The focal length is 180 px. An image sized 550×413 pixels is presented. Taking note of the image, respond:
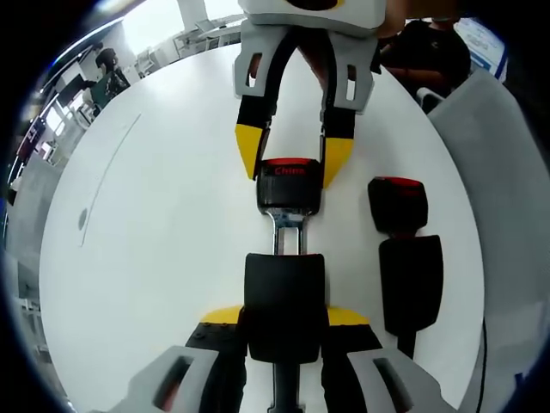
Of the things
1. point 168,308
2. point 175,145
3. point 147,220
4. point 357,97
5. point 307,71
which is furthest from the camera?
point 307,71

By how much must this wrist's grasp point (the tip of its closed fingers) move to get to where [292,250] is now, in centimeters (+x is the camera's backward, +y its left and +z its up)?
(-2.8, -0.5, 3.4)

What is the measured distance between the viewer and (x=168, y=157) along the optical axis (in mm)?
188

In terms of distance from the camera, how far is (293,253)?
0.14 metres

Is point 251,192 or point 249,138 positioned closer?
point 249,138

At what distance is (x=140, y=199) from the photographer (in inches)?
6.64

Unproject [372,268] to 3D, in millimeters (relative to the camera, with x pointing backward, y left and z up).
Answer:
(-135, -75, -41)

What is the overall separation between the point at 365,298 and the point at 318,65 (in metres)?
0.19

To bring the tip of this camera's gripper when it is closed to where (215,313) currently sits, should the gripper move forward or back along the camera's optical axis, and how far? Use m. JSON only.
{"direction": "back", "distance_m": 0.027}

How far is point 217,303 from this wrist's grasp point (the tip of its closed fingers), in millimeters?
58

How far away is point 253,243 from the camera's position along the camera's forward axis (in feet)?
0.48

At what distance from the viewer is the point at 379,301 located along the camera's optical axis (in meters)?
0.12

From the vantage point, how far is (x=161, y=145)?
0.648 feet

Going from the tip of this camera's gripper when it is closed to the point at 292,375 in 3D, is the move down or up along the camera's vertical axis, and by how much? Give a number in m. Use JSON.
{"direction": "down", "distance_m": 0.046}

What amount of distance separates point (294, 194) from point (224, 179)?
0.08 metres

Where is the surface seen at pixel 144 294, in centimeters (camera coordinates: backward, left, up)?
(-13.1, 13.6, -7.4)

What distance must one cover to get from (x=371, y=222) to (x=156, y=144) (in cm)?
28.7

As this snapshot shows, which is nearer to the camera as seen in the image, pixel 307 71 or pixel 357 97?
pixel 357 97

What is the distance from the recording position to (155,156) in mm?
192

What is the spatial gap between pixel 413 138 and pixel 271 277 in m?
0.26

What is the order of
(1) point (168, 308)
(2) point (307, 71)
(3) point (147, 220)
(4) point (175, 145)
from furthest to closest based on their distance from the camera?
(2) point (307, 71)
(4) point (175, 145)
(3) point (147, 220)
(1) point (168, 308)

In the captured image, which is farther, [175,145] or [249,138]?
[175,145]

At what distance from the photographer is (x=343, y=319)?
82mm

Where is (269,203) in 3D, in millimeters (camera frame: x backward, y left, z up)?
(-134, 10, 12)

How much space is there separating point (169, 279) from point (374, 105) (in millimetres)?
344

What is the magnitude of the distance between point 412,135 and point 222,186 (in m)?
0.26

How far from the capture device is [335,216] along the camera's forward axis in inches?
6.03
